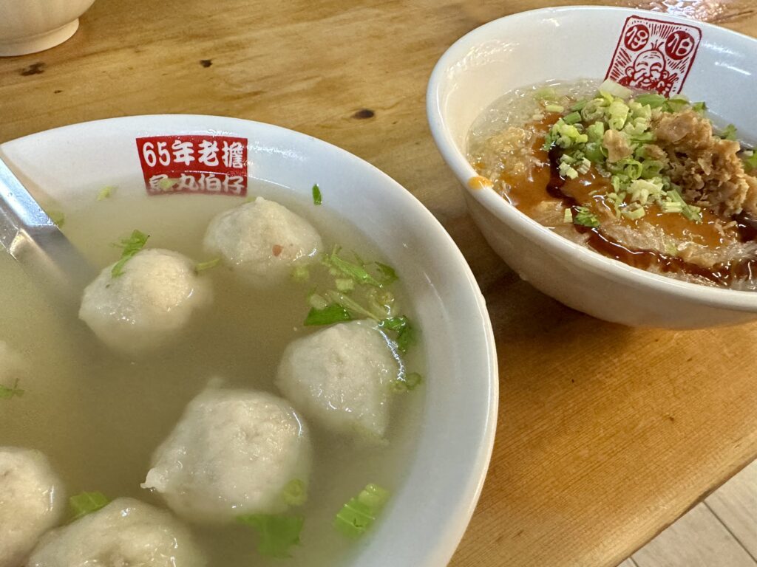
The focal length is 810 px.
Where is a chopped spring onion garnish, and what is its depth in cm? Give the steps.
Location: (275, 532)
Endpoints: (237, 521), (299, 539)
Apparent size = √((299 − 237)² + (539 − 521)²) = 65 px
Actual size ≈ 1.5 cm
Distance from the camera = focal length × actual size / apparent size = 810 × 1.5 / 65 = 18.7 cm
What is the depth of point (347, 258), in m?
0.231
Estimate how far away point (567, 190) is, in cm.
24.9
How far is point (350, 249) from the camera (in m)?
0.232
